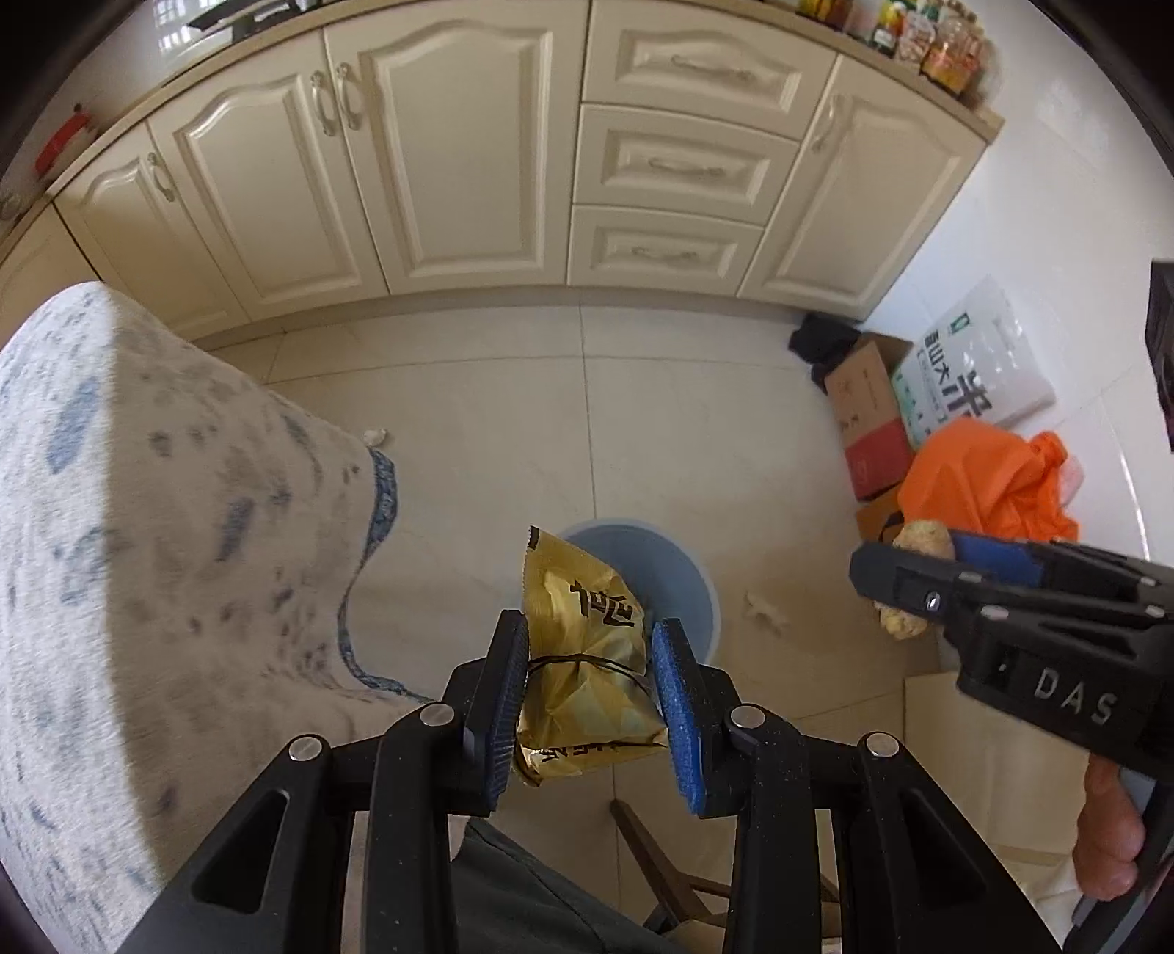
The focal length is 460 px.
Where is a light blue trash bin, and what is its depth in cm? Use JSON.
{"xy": [662, 574], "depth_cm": 62.5}
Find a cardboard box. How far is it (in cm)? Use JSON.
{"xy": [874, 439], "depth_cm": 80.5}
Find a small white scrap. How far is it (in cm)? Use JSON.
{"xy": [760, 607], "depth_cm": 77.7}
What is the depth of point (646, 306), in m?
0.990
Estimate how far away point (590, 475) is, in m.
0.840
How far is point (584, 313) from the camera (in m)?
0.979
